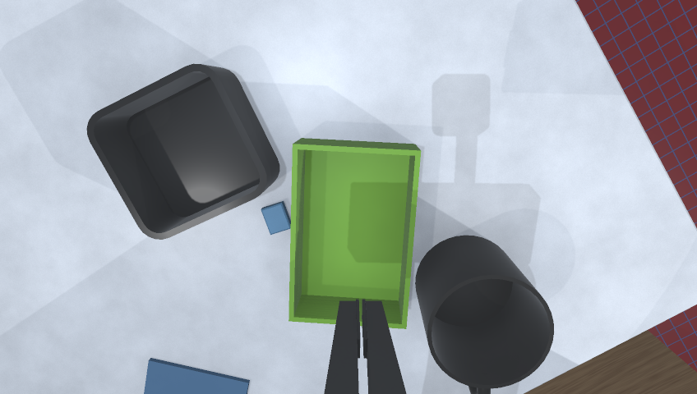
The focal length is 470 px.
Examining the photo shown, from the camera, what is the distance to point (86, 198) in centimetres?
41.7

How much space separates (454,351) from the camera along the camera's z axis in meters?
0.375

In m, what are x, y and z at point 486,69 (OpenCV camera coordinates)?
(0.111, -0.103, 0.378)

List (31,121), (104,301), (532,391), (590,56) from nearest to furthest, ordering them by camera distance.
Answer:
1. (590,56)
2. (31,121)
3. (104,301)
4. (532,391)

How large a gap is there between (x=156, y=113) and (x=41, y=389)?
1.003 ft

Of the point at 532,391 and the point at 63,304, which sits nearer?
the point at 63,304

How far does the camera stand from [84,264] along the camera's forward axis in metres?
0.432

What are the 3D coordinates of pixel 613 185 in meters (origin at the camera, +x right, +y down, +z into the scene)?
(0.224, -0.009, 0.394)

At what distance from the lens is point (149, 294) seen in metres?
0.435

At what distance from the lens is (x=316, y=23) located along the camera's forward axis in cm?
37.6

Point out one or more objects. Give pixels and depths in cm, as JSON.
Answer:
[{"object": "mug", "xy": [482, 314], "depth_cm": 42.0}, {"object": "bin", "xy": [184, 149], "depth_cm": 40.1}, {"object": "tray", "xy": [352, 227], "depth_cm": 40.9}, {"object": "block", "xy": [276, 217], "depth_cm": 40.3}]

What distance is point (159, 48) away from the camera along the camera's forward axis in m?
0.386

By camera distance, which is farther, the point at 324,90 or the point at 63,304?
the point at 63,304

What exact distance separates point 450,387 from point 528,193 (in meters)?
0.198

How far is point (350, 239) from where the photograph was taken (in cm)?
41.1

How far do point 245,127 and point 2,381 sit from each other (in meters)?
0.373

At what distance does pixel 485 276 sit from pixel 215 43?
0.914ft

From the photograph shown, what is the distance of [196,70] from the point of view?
33.8 cm
